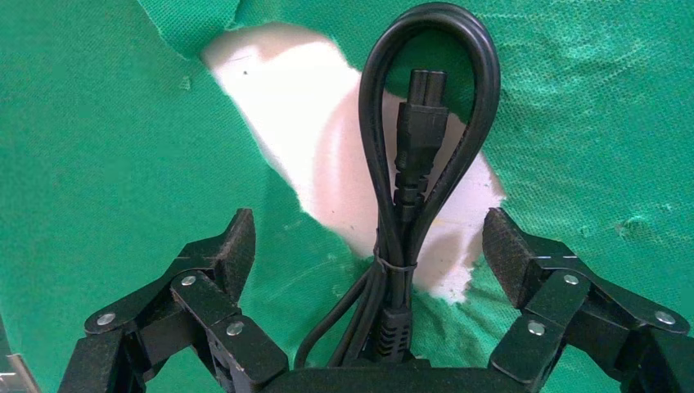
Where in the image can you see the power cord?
(425, 147)

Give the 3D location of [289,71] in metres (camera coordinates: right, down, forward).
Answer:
(-0.027, -0.060, 0.165)

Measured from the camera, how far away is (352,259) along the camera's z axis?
0.199m

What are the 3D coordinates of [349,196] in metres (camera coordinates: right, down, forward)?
(0.001, -0.002, 0.181)

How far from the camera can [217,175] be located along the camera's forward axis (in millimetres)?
198

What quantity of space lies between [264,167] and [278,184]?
0.038 feet

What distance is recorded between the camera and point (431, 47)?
138 millimetres

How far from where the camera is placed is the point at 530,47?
131 mm

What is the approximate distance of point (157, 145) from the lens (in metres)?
0.202

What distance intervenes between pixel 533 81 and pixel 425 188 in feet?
0.189

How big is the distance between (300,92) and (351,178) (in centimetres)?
4.7

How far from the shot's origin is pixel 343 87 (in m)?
0.161

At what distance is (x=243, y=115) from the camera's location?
0.180 metres

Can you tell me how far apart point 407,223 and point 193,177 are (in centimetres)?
12.7

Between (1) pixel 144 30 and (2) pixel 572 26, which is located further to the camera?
(1) pixel 144 30

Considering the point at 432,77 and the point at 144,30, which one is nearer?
the point at 432,77

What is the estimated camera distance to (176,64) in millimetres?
181
